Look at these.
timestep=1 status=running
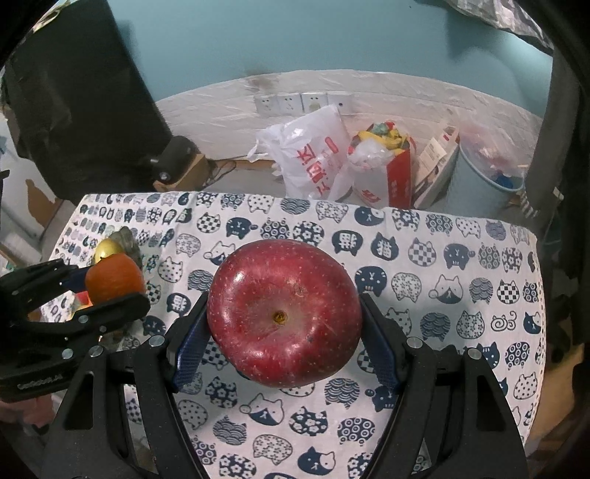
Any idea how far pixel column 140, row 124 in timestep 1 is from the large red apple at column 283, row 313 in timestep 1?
104.2cm.
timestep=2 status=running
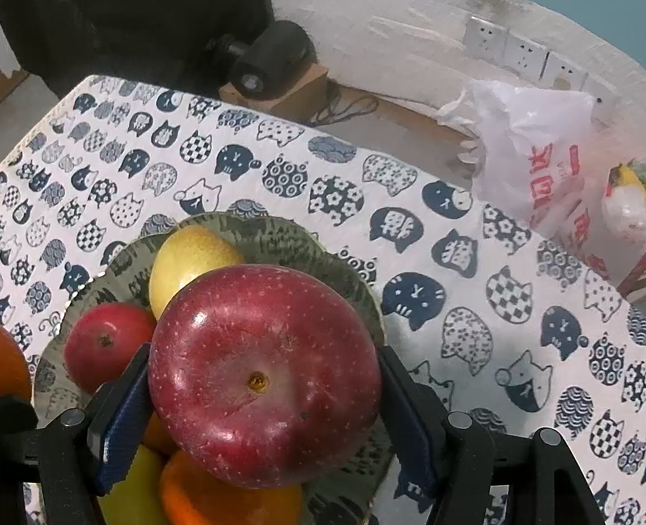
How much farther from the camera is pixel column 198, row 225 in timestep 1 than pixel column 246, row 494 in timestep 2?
22.3cm.
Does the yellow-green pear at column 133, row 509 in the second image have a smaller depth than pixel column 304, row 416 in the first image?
Yes.
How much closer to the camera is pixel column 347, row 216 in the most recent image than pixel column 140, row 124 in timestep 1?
49.2cm.
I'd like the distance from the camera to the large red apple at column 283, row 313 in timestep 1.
8.2cm.
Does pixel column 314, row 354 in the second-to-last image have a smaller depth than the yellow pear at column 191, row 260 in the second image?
Yes.
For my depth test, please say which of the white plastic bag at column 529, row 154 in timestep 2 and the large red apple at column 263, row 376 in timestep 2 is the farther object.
The white plastic bag.
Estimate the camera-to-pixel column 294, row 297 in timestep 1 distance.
8.2cm.
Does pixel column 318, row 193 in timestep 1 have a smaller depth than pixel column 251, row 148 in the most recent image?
No.
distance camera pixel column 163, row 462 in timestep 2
13.6cm.
